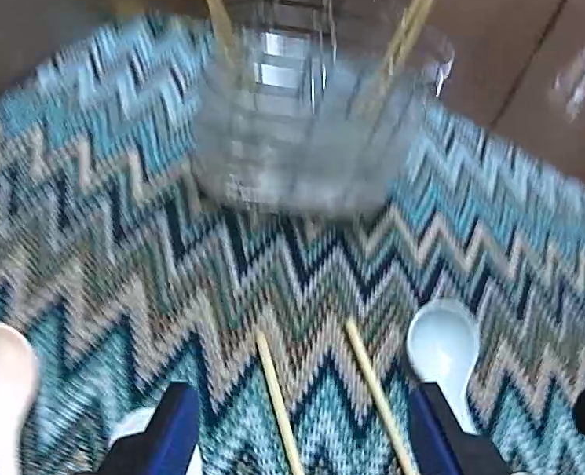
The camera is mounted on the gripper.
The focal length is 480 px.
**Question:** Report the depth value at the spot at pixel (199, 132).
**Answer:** 30.6 cm

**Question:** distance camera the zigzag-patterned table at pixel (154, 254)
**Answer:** 29.6 cm

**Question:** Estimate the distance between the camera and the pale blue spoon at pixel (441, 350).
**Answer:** 28.1 cm

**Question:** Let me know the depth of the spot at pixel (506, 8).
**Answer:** 88.3 cm

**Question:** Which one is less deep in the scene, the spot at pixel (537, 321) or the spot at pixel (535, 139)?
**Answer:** the spot at pixel (537, 321)

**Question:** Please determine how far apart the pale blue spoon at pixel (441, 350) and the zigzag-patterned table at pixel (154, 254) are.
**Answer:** 18.9 cm

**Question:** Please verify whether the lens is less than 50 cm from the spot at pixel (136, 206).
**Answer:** yes

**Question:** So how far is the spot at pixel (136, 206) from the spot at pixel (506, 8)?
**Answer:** 93.1 cm

